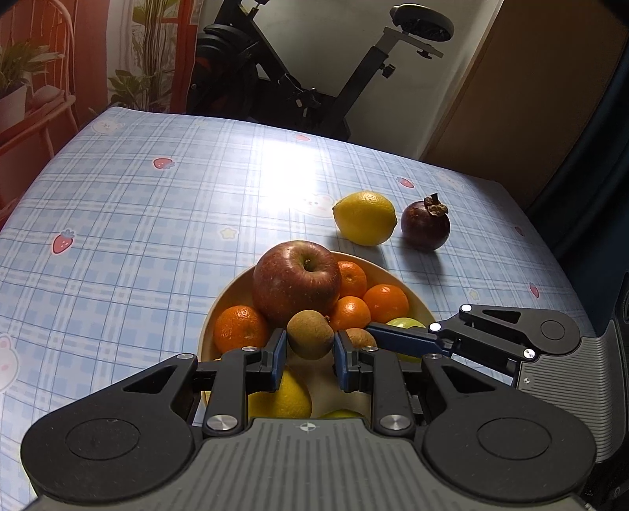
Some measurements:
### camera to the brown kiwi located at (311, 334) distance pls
Approx. 14.0 centimetres.

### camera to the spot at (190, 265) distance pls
Approx. 23.8 centimetres.

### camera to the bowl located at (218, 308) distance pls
Approx. 19.3 centimetres.

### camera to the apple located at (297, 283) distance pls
Approx. 18.3 centimetres.

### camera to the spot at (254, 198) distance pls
Approx. 31.2 centimetres.

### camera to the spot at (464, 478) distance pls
Approx. 4.0 centimetres.

